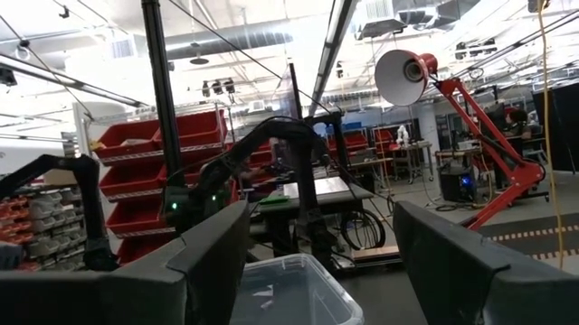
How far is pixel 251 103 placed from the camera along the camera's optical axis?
5151 millimetres

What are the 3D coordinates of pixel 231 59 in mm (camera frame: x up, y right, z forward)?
(1579, -904, 4351)

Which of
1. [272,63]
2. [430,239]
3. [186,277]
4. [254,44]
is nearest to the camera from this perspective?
[186,277]

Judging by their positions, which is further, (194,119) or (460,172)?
(460,172)

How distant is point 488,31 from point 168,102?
5300 mm

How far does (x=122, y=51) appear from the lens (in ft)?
11.04

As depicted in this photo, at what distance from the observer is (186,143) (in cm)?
278.3

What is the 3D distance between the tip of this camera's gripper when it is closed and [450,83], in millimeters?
662

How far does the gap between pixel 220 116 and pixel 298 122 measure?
230.7 cm

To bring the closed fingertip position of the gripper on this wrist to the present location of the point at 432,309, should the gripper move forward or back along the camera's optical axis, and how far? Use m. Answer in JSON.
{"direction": "back", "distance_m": 0.028}

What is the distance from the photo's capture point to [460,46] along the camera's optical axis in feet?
15.56

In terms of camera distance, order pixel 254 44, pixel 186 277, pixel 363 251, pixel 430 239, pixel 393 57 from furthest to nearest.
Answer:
1. pixel 254 44
2. pixel 363 251
3. pixel 393 57
4. pixel 430 239
5. pixel 186 277

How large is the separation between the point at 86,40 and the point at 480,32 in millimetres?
5429

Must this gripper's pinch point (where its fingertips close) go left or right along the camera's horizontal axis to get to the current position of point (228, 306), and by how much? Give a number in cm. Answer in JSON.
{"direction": "left", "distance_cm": 2.9}

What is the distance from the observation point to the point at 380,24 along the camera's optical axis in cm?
351.9

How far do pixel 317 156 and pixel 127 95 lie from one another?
4.12m

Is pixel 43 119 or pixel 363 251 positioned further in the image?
pixel 43 119

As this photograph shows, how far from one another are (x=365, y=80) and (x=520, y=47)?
2.53 meters

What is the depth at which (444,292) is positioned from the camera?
75 mm

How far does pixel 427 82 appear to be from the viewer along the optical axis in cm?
64.3

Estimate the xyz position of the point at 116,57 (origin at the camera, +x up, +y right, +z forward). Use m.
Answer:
(1.245, -2.029, 3.350)

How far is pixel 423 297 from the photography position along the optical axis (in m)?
0.09

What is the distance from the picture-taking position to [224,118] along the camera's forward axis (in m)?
3.03

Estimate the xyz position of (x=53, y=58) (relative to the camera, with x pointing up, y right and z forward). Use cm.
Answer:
(128.1, -285.3, 346.9)

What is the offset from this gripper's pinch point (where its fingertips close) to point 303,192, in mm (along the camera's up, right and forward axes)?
(-56, 21, 672)

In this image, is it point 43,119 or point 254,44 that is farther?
point 43,119

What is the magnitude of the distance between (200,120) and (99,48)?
1.88 metres
